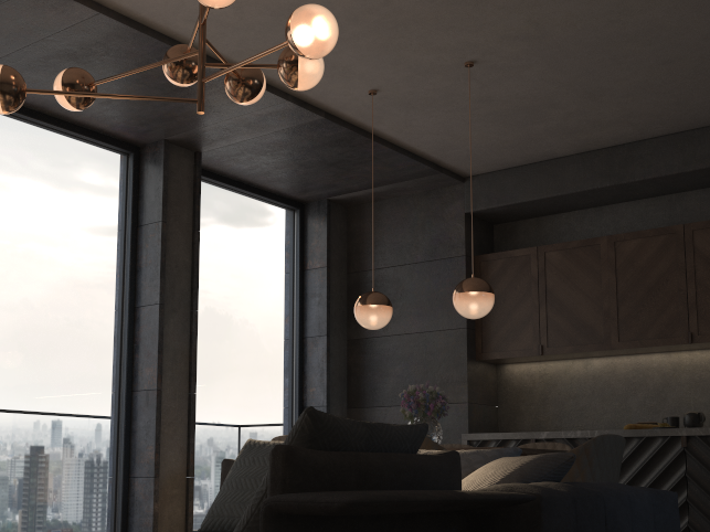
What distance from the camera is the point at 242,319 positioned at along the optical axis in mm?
7876

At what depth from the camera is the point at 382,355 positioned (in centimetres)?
830

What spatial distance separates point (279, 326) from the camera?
825cm

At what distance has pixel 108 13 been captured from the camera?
5189 mm

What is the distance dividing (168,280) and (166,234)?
0.33m

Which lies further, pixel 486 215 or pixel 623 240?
pixel 486 215

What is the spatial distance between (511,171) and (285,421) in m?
2.76

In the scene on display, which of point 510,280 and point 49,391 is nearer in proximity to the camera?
point 49,391

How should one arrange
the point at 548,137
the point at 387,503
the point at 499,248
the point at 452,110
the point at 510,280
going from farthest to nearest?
the point at 499,248 > the point at 510,280 > the point at 548,137 > the point at 452,110 > the point at 387,503

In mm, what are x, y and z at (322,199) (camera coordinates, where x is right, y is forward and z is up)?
(-282, 8546, 577)

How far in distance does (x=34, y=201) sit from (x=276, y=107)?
1711mm

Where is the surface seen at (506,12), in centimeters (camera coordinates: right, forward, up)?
(80, 532, 134)

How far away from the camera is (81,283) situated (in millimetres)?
6601

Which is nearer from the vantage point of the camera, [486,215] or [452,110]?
[452,110]

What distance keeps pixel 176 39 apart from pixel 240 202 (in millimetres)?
2592

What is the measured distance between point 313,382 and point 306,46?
5.11 m

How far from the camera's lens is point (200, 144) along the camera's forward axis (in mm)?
7130

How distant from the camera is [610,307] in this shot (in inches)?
289

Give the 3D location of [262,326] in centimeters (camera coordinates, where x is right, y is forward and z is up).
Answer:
(-77, 806, -50)

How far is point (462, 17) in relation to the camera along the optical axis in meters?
5.36

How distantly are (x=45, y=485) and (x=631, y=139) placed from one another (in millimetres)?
4765

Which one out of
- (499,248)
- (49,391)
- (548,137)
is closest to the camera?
(49,391)

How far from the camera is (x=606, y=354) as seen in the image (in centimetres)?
755
